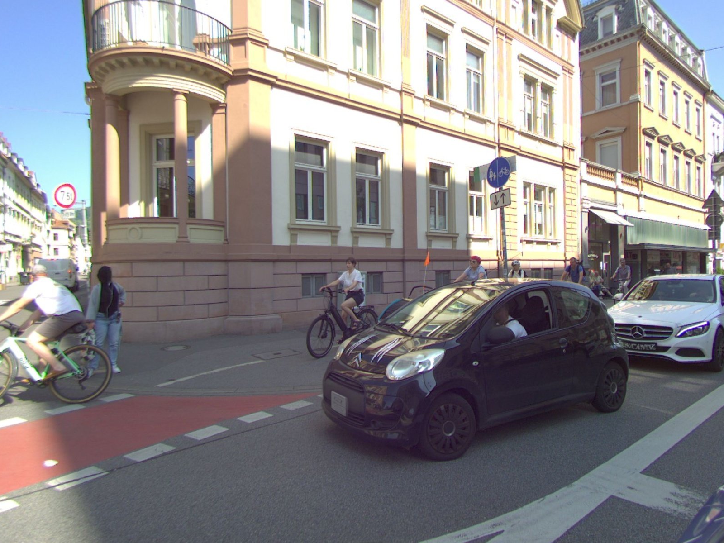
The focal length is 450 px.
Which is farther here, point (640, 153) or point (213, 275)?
point (640, 153)

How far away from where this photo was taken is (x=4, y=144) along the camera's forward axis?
48110 millimetres

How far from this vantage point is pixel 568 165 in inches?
784

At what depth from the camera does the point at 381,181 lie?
1312 cm

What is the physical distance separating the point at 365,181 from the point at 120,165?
245 inches

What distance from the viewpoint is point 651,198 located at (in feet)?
85.9

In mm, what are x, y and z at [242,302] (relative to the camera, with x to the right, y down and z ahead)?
(-2735, 690, 10349)

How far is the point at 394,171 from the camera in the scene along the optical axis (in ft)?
43.5

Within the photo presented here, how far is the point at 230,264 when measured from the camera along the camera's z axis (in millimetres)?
10398

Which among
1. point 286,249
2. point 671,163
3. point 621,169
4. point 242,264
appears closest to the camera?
point 242,264

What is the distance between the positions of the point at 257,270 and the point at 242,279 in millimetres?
378

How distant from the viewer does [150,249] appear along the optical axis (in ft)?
31.0

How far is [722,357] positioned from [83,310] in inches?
353

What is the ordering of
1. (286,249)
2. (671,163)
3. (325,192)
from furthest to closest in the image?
(671,163)
(325,192)
(286,249)

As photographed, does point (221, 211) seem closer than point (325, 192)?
Yes

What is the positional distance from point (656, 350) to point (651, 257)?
22.9m

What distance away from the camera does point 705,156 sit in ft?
107

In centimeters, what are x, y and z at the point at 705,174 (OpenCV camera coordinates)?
(2591, -701, 3319)

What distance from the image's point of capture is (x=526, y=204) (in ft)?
60.1

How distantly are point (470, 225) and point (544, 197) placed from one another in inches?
216

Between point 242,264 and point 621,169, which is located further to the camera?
point 621,169

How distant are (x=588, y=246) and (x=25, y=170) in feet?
220

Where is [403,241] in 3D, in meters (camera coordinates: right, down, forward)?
(1.26, -0.86, 13.50)
